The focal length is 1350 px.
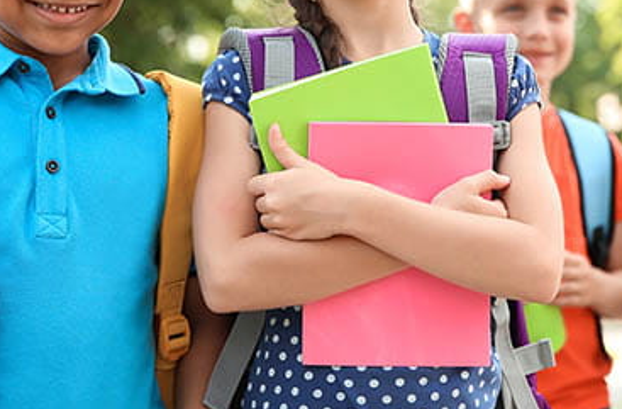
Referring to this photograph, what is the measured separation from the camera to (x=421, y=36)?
2.41 m

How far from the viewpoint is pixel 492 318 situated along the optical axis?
233 cm

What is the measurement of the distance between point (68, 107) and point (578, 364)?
61.3 inches

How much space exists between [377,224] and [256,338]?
32cm

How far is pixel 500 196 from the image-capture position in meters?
2.25

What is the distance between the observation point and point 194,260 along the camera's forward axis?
233 cm

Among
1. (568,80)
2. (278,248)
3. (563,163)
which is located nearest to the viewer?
(278,248)

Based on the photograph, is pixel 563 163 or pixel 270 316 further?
pixel 563 163

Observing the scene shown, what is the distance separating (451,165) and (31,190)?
2.18 feet

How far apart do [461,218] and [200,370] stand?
1.76 feet

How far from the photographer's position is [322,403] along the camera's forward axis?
84.8 inches

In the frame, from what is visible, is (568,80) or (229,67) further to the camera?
(568,80)

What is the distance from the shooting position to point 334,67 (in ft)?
7.72

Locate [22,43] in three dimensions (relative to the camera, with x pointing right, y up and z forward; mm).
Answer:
(-488, 273, 2292)

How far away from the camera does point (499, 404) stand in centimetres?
236

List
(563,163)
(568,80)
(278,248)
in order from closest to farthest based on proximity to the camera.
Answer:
1. (278,248)
2. (563,163)
3. (568,80)

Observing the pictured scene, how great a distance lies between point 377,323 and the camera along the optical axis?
2.14 m

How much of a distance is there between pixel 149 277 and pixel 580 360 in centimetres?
139

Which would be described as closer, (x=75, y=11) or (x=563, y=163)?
(x=75, y=11)

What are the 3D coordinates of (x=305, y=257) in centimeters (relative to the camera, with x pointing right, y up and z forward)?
(-1, -8, 210)

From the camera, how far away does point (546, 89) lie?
3509 millimetres

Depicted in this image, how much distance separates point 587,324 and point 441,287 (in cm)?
126

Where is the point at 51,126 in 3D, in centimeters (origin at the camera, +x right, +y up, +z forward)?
(-42, 13, 219)
